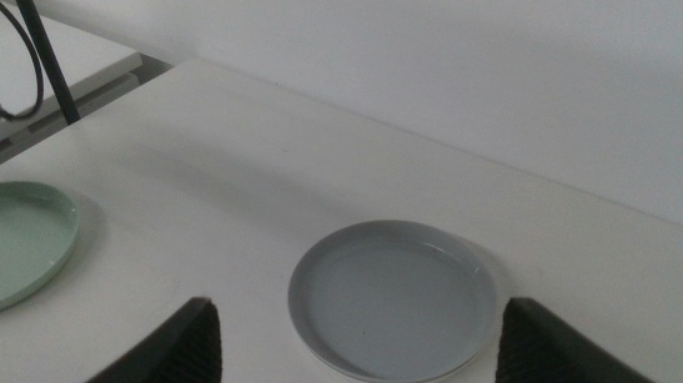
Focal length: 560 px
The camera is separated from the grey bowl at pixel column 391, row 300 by 51.5 cm.
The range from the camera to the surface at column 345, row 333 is 49.3 cm.
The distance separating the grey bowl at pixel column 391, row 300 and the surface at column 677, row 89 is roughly 32.4 cm.
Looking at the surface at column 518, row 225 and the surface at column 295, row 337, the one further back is the surface at column 518, row 225.
